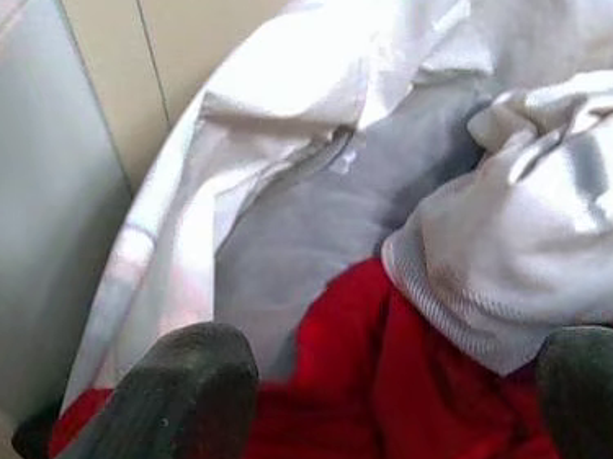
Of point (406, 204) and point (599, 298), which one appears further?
point (406, 204)

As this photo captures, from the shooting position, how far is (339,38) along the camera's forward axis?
1.075 ft

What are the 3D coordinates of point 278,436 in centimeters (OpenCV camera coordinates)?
(-1.2, 9.3, 28.8)

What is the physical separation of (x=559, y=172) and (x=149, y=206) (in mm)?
171

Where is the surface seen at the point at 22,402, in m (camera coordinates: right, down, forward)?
(-0.223, 0.137, 0.520)

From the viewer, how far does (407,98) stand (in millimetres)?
393

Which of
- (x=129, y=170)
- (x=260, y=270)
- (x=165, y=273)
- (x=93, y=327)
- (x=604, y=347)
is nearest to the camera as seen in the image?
(x=604, y=347)

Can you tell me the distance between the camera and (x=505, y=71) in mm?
379

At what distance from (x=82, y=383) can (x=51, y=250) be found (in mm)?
317

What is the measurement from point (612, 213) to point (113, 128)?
16.36 inches

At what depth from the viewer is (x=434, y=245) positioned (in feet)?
1.064

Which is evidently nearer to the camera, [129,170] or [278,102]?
[278,102]

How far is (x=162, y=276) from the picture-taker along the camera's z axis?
0.283m

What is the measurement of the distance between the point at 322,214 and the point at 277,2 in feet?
0.477

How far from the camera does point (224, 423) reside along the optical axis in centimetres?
8.7

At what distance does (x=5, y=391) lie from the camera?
1.627 feet

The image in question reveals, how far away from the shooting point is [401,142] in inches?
15.25

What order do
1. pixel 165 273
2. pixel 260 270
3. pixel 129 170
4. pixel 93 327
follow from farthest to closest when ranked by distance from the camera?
pixel 129 170 → pixel 260 270 → pixel 165 273 → pixel 93 327

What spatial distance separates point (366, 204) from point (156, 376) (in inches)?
11.96

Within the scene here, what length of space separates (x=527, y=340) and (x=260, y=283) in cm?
13.9

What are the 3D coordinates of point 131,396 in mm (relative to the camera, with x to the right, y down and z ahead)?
(-19, 18, 72)

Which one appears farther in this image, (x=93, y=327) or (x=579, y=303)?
(x=579, y=303)

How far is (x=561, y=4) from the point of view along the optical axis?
1.118 feet
